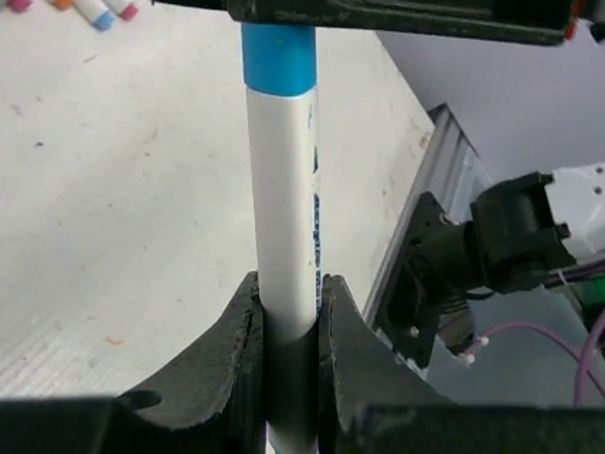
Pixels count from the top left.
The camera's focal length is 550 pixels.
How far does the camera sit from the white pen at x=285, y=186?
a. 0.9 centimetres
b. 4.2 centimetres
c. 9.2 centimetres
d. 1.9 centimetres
c. 9.2 centimetres
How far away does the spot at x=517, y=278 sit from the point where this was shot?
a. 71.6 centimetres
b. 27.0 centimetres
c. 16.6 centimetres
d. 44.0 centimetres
d. 44.0 centimetres
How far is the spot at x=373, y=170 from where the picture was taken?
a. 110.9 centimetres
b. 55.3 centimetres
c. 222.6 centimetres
b. 55.3 centimetres
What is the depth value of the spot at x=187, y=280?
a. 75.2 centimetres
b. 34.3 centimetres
b. 34.3 centimetres
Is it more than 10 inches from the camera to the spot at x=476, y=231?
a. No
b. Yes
b. Yes
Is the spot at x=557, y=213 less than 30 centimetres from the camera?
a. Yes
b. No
b. No
